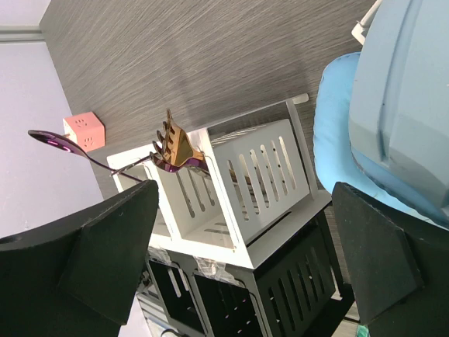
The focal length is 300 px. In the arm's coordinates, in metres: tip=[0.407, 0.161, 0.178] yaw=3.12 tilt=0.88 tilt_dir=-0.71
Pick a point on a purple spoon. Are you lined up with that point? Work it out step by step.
Purple spoon: at (58, 143)
Where the gripper would land, going straight down: (328, 146)
Error right in the picture ≈ -0.238 m
Error up in the picture ≈ -0.031 m
Picture right, in the arm's axes = (cos(yaw), sin(yaw)) = (cos(3.12), sin(3.12)) = (-1.000, 0.022)
Picture up, in the arm's axes = (-sin(yaw), cos(yaw)) = (-0.022, -1.000)
Move = error right × picture right + error up × picture up = -0.238 × (-1.000, 0.022) + (-0.031) × (-0.022, -1.000) = (0.239, 0.026) m
Target = tip + move = (0.407, 0.161) + (0.239, 0.026) = (0.646, 0.187) m
Distance to move = √(0.239² + 0.026²) = 0.240 m
Lined up (within 0.02 m)? 0.240 ≥ 0.02, so no
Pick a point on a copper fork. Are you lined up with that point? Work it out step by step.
Copper fork: at (175, 146)
Where the gripper would land, going straight down: (328, 146)
Error right in the picture ≈ -0.054 m
Error up in the picture ≈ 0.008 m
Picture right, in the arm's axes = (cos(yaw), sin(yaw)) = (cos(3.12), sin(3.12)) = (-1.000, 0.022)
Picture up, in the arm's axes = (-sin(yaw), cos(yaw)) = (-0.022, -1.000)
Move = error right × picture right + error up × picture up = -0.054 × (-1.000, 0.022) + 0.008 × (-0.022, -1.000) = (0.054, -0.009) m
Target = tip + move = (0.407, 0.161) + (0.054, -0.009) = (0.461, 0.152) m
Distance to move = √(0.054² + (-0.009)²) = 0.055 m
Lined up (within 0.02 m)? 0.055 ≥ 0.02, so no
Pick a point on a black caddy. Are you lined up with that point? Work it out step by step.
Black caddy: at (233, 298)
Where the gripper would land, going straight down: (328, 146)
Error right in the picture ≈ -0.081 m
Error up in the picture ≈ -0.185 m
Picture right, in the arm's axes = (cos(yaw), sin(yaw)) = (cos(3.12), sin(3.12)) = (-1.000, 0.022)
Picture up, in the arm's axes = (-sin(yaw), cos(yaw)) = (-0.022, -1.000)
Move = error right × picture right + error up × picture up = -0.081 × (-1.000, 0.022) + (-0.185) × (-0.022, -1.000) = (0.085, 0.183) m
Target = tip + move = (0.407, 0.161) + (0.085, 0.183) = (0.492, 0.344) m
Distance to move = √(0.085² + 0.183²) = 0.202 m
Lined up (within 0.02 m)? 0.202 ≥ 0.02, so no
